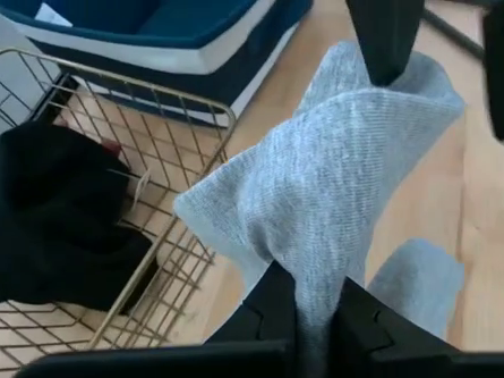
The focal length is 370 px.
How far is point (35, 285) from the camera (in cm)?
28.8
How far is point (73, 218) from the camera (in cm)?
29.4
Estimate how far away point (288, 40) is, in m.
0.46
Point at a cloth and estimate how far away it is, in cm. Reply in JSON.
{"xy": [50, 251], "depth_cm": 27.0}
